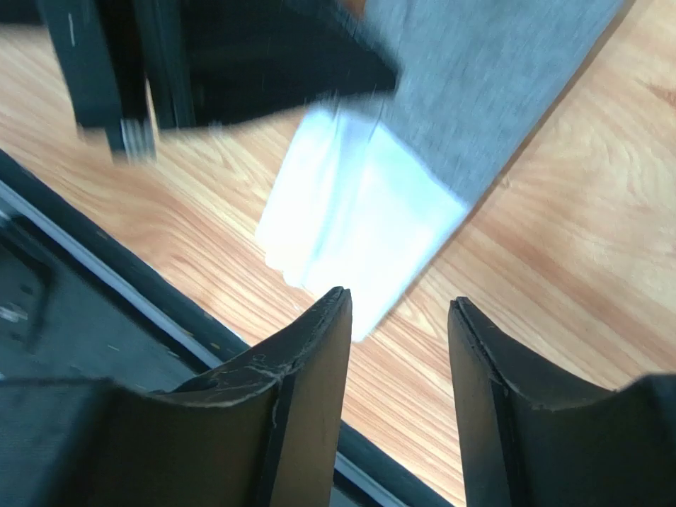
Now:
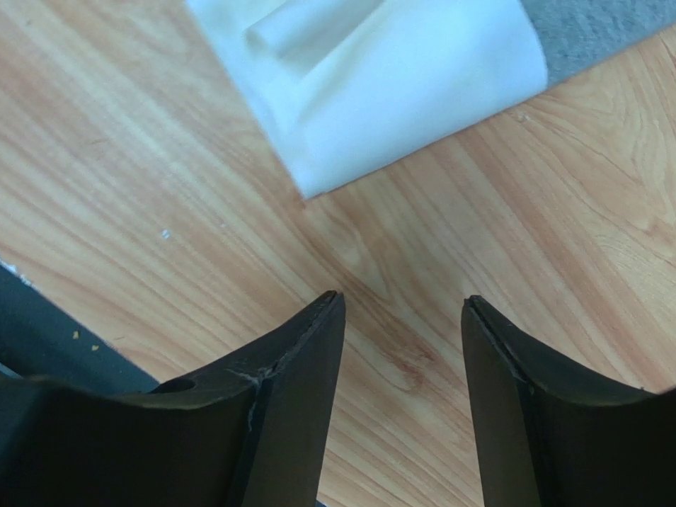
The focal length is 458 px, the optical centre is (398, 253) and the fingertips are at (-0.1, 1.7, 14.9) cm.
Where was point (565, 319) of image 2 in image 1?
[601, 345]
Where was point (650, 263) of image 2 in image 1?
out of view
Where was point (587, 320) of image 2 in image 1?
[626, 345]
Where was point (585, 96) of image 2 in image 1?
[560, 149]
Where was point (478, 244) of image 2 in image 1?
[496, 288]
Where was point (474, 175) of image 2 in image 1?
[482, 240]
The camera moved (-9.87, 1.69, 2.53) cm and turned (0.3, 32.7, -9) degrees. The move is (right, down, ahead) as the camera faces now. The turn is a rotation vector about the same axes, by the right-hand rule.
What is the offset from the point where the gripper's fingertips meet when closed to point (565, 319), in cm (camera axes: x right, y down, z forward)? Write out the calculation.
Match in image 1: (601, 345)
Lens distortion: small
Without the rotation = (601, 345) rotated by (-0.3, -32.7, 9) degrees = (312, 350)
Parallax in x = 312 − 565 = -253 px
Pixels from centre = 312 − 398 = -86 px
Depth = (focal length × move right − pixels from centre × move ahead) ÷ parallax = (458 × (-9.87) − (-86) × 2.53) ÷ (-253) = (-4520.46 − (-217.58)) ÷ (-253) = -4302.88 ÷ (-253) = 17.0 cm
Right of the camera = (x − centre x) × depth ÷ focal length = (565 − 398) × 17.0 ÷ 458 = 6.2 cm
Down from the camera = (y − centre y) × depth ÷ focal length = (319 − 253) × 17.0 ÷ 458 = 2.4 cm
Offset = (right, down, depth) − fingertips = (6.2, 2.4, 17.0) − (-0.1, 1.7, 14.9) = (6.3, 0.7, 2.1) cm
Between the fingers? no
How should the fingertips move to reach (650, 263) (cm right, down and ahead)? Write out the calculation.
Match in image 1: out of view, so can't triangulate
Depth by eye ≈ 17.2 cm
Right of the camera = (x − centre x) × depth ÷ focal length = (650 − 398) × 17.2 ÷ 458 = 9.5 cm
Down from the camera = (y − centre y) × depth ÷ focal length = (263 − 253) × 17.2 ÷ 458 = 0.4 cm
Offset = (right, down, depth) − fingertips = (9.5, 0.4, 17.2) − (-0.1, 1.7, 14.9) = (9.6, -1.3, 2.3) cm
Between the fingers? no
